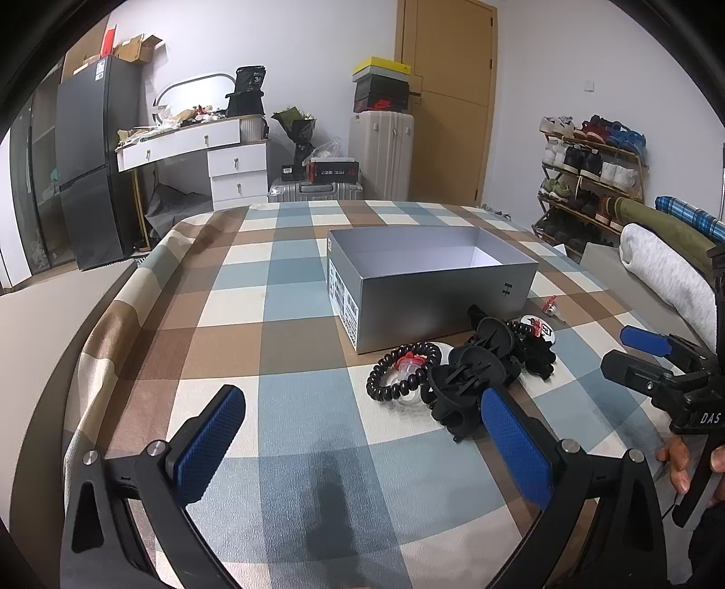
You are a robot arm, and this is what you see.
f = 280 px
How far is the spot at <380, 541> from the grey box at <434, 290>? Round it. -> 16 centimetres
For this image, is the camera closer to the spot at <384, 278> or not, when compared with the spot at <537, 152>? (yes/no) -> yes
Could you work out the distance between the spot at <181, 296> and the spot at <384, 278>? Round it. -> 23 centimetres
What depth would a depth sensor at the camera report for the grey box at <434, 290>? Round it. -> 19 centimetres
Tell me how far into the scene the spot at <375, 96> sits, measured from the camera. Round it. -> 129 centimetres
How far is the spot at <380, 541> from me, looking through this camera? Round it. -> 10 centimetres
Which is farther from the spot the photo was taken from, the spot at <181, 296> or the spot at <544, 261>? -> the spot at <544, 261>
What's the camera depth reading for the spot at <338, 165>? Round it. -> 124 centimetres
